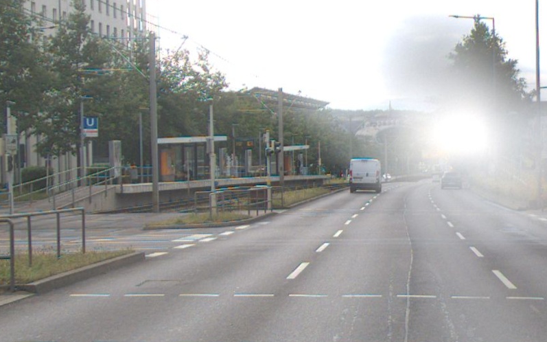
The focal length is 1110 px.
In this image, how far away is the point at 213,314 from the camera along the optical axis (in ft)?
40.6

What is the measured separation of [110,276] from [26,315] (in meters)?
4.60

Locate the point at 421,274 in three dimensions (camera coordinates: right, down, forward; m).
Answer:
(2.28, 1.52, 17.00)

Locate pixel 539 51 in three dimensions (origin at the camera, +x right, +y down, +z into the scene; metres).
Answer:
(11.05, -4.79, 45.38)

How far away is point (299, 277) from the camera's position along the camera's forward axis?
1661cm

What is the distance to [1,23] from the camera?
76017 mm

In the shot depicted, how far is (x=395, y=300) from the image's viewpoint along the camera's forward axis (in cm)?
1344

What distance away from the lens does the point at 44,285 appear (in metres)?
14.9

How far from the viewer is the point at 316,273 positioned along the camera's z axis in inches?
678

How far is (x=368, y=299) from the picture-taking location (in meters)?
13.6

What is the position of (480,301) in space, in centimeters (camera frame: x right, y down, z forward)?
(250, 152, 1330)

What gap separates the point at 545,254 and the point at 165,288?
8.90 m

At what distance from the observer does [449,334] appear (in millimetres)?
10673

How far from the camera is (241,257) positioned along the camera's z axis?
20353 millimetres

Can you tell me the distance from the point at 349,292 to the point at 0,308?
13.9 ft
